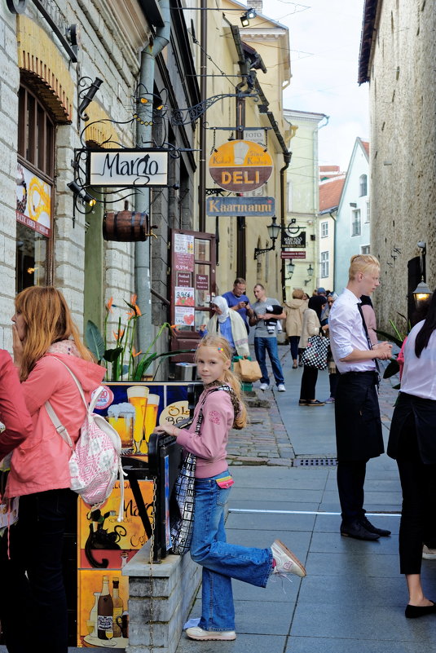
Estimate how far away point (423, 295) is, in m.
9.00
